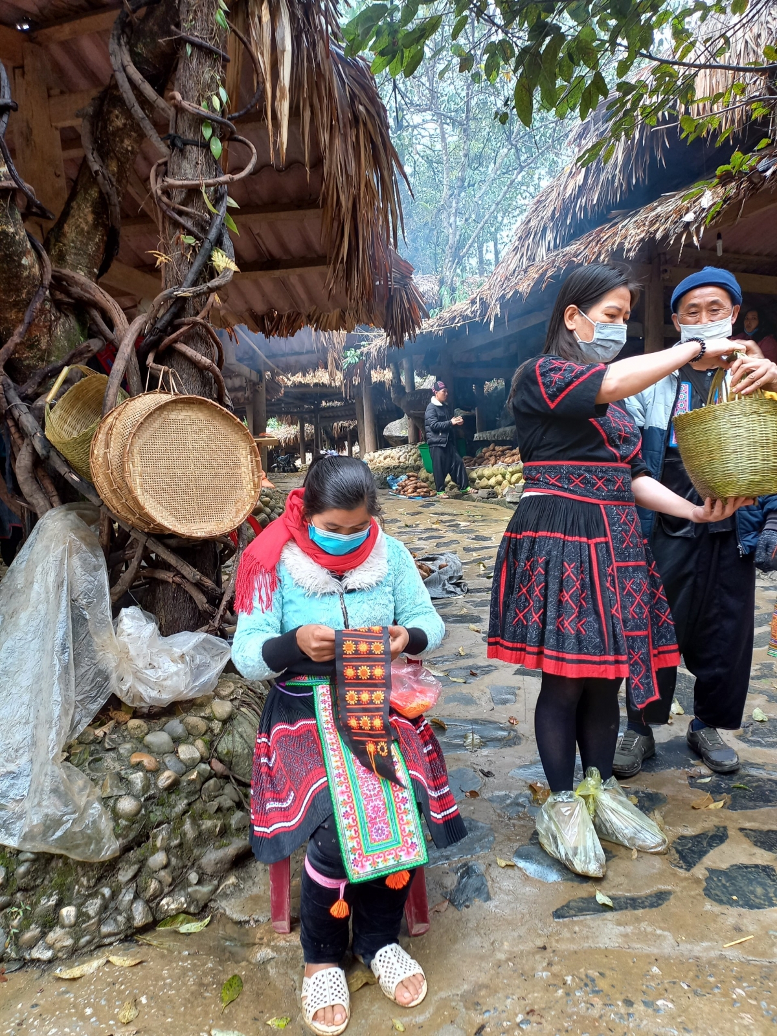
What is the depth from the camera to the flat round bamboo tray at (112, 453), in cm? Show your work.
Opposite edges: (148, 392), (146, 532)
Physical span across the view ≈ 38.3 cm
Span in the image = √((148 − 146)² + (532 − 392)²) = 140 px
Focal length ≈ 630 px
Depth = focal length × physical span ÷ span in the image = 630 × 38.3 ÷ 140 = 172.3 cm
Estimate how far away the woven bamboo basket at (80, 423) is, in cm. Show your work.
Opposite edges: (89, 367), (73, 467)
Physical span across the view ≈ 31.8 cm
Span in the image = √((89 − 73)² + (467 − 367)²) = 101 px
Depth = focal length × physical span ÷ span in the image = 630 × 31.8 ÷ 101 = 198.4 cm
